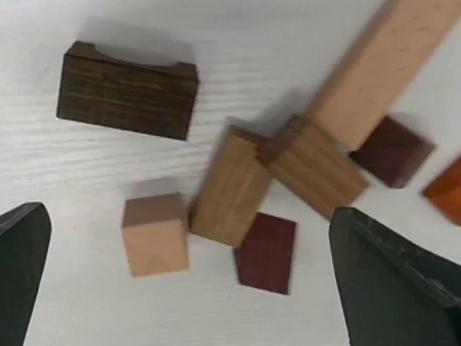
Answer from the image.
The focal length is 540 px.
Which sideways move, left or right, lines the gripper up with the tan cube @ (154, 221)? left
In the photo, is the oak block @ (106, 91) right or left of the dark purple-brown block @ (264, 256)? left
relative to the oak block @ (106, 91), is the dark purple-brown block @ (264, 256) down or up in the photo down
Is advancing the gripper 3 cm too little to take its fingertips up to the dark purple-brown block @ (264, 256)? Yep
